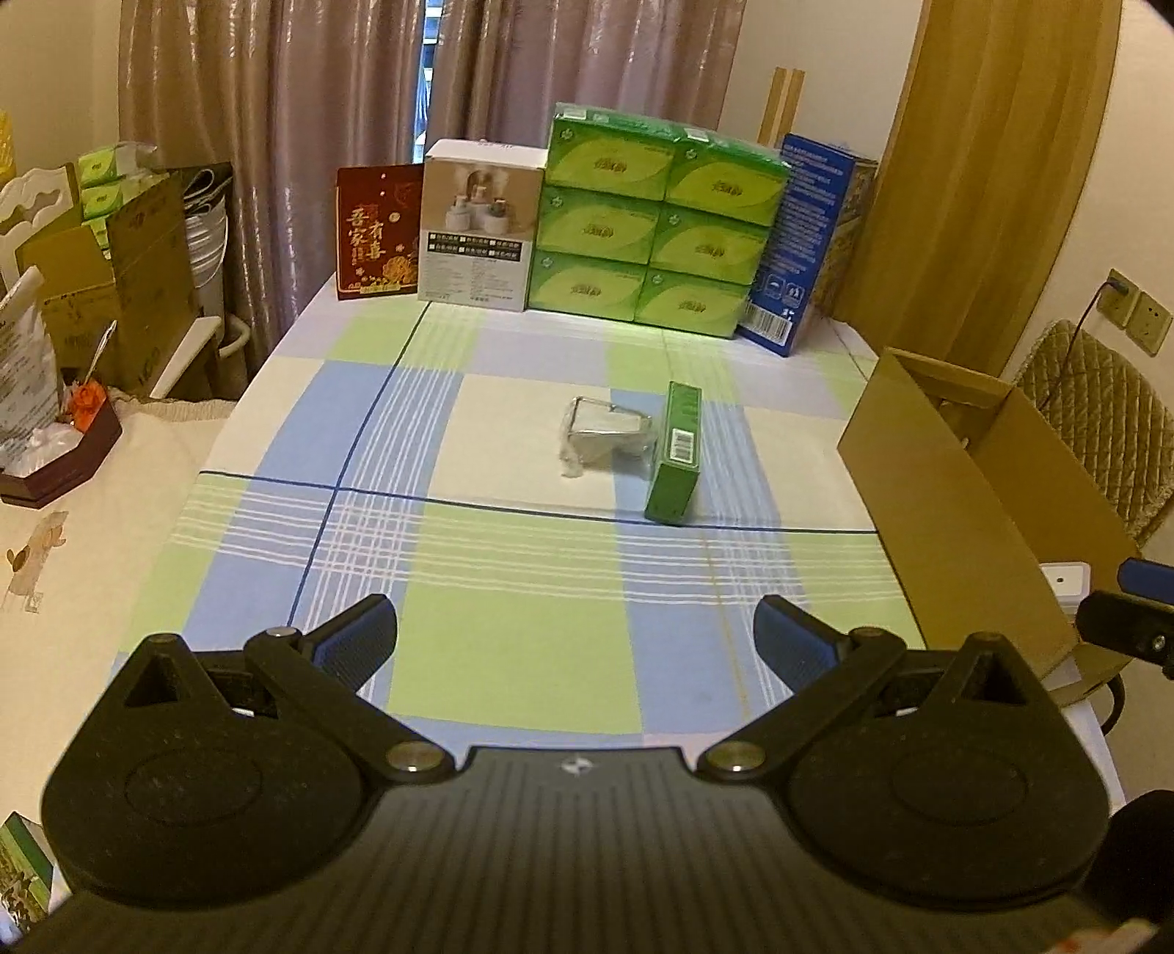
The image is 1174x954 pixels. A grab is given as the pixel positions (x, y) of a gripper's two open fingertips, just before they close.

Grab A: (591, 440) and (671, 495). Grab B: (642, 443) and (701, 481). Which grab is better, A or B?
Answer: B

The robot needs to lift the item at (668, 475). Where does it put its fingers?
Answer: [[636, 440], [707, 477]]

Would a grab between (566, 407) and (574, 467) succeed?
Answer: Yes

